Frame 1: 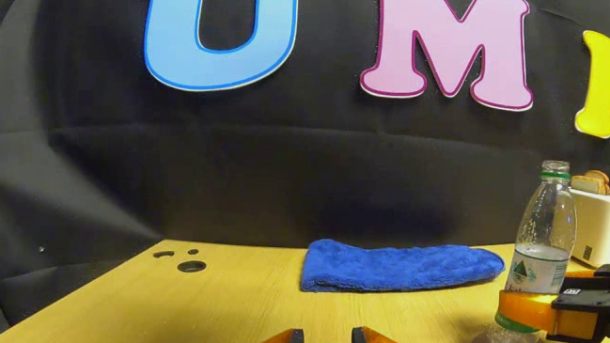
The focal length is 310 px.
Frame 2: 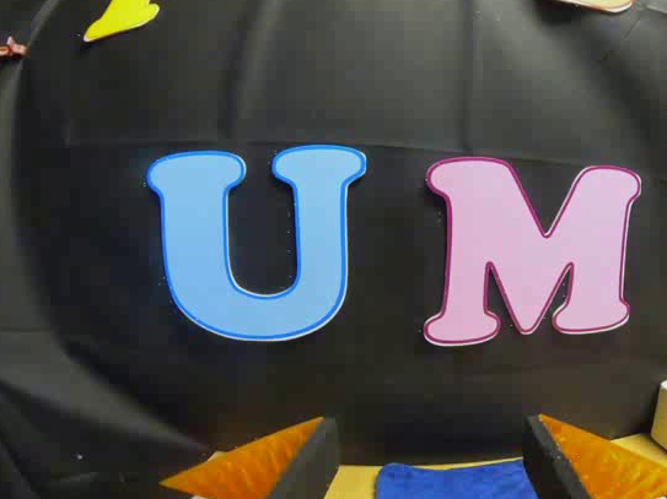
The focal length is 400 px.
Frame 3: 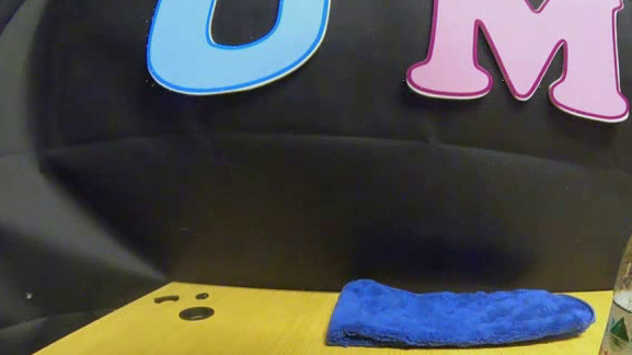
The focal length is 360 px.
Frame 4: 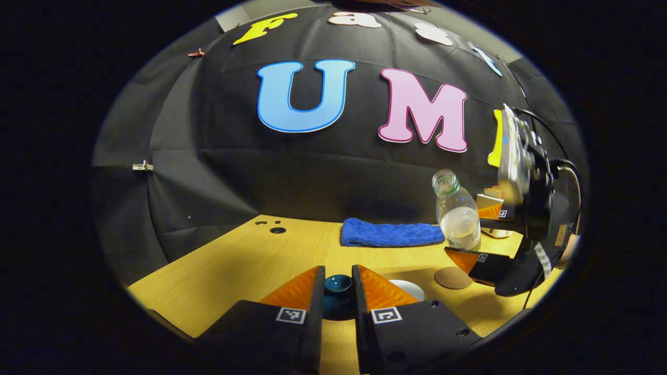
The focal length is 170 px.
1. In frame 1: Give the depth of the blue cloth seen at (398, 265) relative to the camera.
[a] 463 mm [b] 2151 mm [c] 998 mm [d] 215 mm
[a]
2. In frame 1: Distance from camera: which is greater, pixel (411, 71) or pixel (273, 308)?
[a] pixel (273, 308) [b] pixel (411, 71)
[b]
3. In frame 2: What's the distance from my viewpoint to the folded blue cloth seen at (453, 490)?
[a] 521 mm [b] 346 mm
[a]
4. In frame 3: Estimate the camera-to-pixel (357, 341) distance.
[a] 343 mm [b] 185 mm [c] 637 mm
[a]
